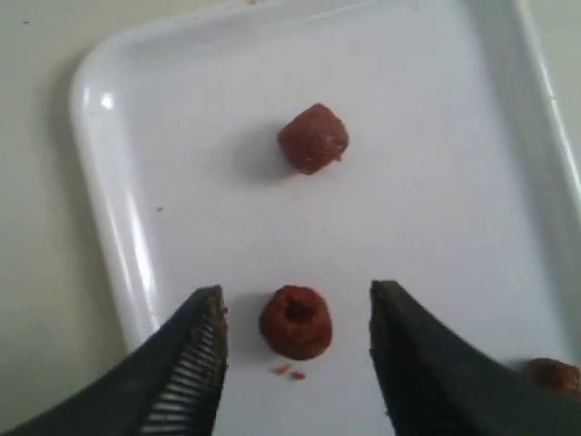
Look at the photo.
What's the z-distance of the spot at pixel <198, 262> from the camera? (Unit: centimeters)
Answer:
19.0 cm
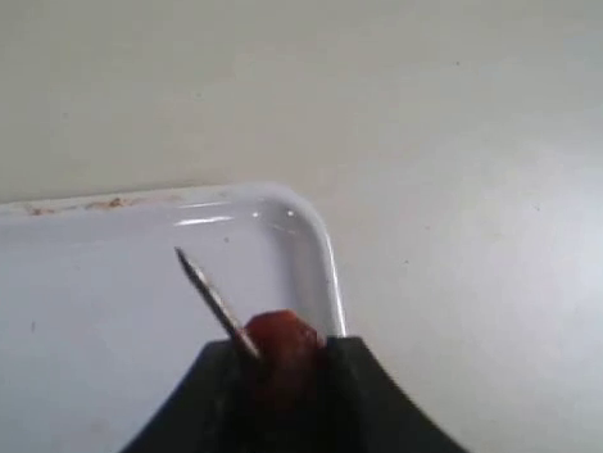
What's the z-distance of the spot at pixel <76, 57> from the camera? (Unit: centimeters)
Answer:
23.3 cm
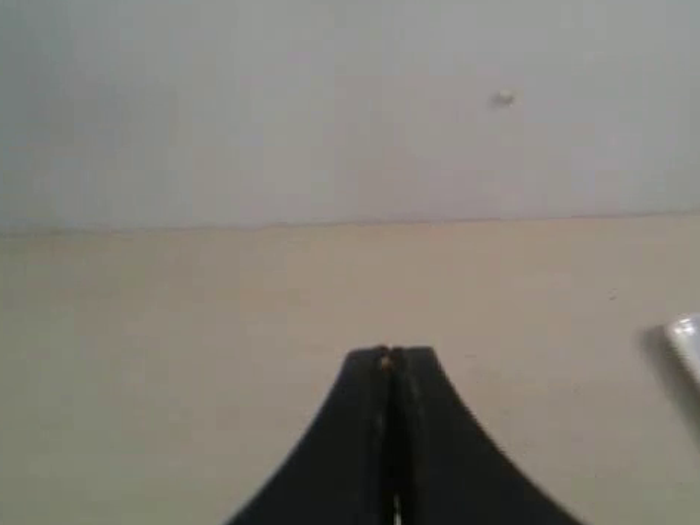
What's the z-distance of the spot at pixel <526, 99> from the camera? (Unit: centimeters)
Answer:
65.6 cm
